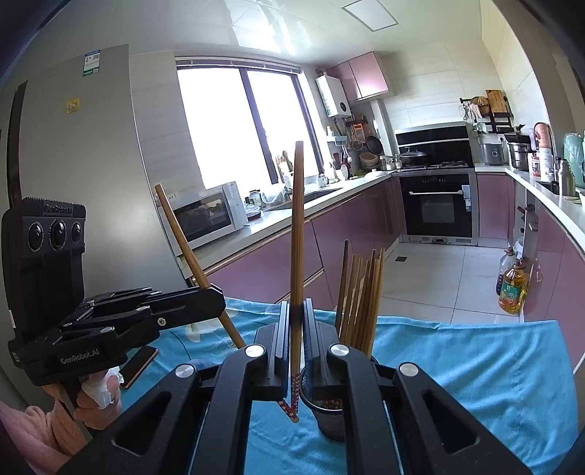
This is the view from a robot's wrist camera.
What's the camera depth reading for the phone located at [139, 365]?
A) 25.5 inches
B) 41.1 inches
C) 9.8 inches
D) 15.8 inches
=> D)
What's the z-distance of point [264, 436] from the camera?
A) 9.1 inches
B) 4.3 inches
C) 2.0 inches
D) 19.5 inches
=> A)
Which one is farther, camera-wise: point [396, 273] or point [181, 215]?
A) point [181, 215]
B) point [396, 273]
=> B)
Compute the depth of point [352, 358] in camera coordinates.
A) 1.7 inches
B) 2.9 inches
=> B)
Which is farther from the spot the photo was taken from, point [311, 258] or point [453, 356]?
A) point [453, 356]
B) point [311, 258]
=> B)
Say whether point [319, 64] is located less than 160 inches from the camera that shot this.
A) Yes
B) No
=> A)
